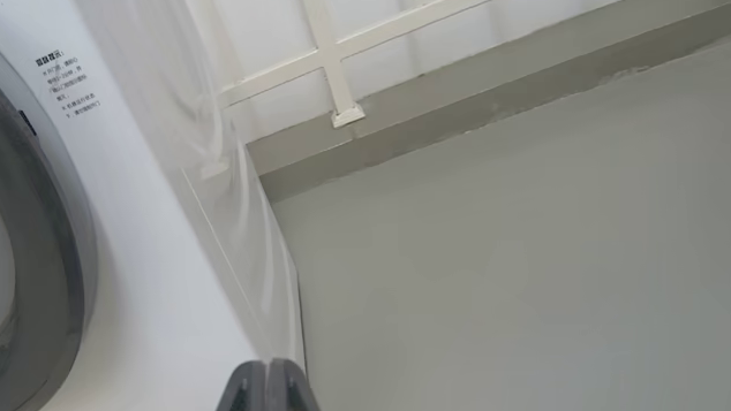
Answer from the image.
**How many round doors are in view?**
There is one round door, partly in view.

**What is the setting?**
It looks like a laundry spot or balcony, with a white front-loading machine near a pale railing.

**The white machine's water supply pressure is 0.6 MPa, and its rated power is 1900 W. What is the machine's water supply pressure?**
0.6 MPa

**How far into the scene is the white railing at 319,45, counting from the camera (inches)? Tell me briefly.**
The white railing at 319,45 appears at a camera distance of 40.6 in.

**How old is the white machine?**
I can't tell the white machine's age from the photo.

